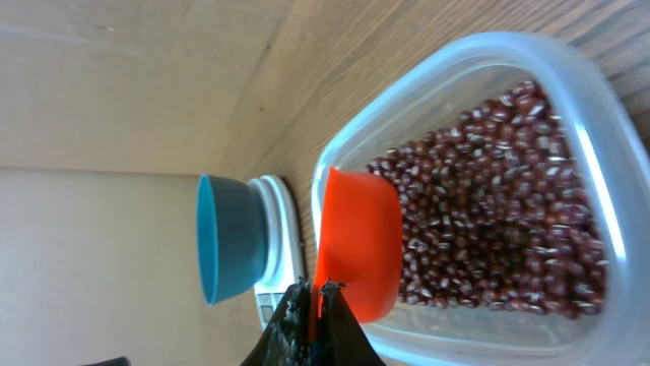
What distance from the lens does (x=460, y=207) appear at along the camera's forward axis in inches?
6.57

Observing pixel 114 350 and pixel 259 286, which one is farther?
pixel 114 350

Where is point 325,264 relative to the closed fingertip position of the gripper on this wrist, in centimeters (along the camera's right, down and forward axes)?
(0.1, -0.6, 1.8)

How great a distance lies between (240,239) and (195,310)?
0.91 meters

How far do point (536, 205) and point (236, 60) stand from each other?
20.80 inches

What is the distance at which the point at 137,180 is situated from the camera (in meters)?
1.08

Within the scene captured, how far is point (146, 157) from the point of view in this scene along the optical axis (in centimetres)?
91.6

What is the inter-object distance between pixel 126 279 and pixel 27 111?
615 millimetres

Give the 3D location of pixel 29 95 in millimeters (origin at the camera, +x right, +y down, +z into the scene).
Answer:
(-511, -151, 572)

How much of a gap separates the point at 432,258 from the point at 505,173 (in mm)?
63

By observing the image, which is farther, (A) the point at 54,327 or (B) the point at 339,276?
(A) the point at 54,327

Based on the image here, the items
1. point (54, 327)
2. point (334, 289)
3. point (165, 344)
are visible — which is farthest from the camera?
point (165, 344)

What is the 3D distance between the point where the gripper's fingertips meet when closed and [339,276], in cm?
1.9

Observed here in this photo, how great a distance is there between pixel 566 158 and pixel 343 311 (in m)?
0.10

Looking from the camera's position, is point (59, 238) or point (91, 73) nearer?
point (91, 73)

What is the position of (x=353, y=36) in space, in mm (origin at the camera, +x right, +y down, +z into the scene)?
(29, -135, 306)

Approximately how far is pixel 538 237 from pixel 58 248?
1203 mm

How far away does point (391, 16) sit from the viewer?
259 mm

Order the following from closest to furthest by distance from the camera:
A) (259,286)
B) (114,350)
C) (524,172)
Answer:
(524,172)
(259,286)
(114,350)

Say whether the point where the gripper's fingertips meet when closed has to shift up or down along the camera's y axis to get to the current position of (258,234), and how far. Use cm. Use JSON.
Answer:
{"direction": "down", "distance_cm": 2.7}

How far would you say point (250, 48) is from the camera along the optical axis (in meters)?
0.53

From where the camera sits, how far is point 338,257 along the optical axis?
114 mm

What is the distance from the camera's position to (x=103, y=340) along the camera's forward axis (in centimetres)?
99.1

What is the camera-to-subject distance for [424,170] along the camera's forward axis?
18.0cm

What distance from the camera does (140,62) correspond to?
20.78 inches

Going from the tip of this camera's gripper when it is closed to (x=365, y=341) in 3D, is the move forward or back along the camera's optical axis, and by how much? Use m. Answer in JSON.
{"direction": "back", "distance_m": 0.032}

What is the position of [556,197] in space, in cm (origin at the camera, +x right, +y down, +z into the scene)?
(9.0, 0.6, 12.6)
